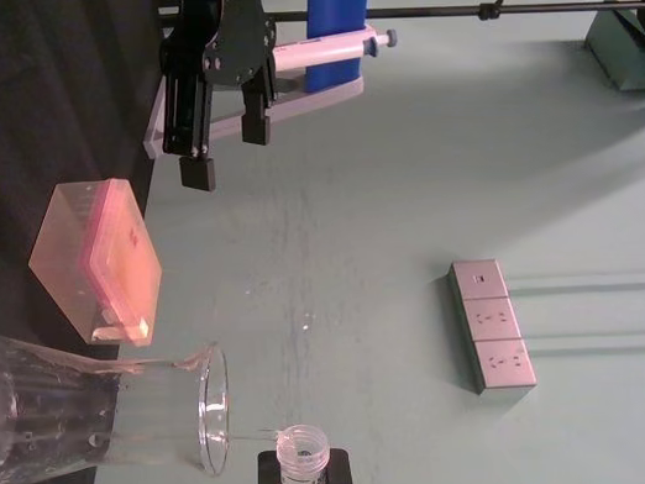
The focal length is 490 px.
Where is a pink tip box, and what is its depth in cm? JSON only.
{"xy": [94, 262], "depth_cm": 32.6}
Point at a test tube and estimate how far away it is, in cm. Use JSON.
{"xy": [303, 447], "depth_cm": 15.3}
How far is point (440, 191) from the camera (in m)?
1.038
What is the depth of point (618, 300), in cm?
88.4
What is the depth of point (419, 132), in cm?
113.5
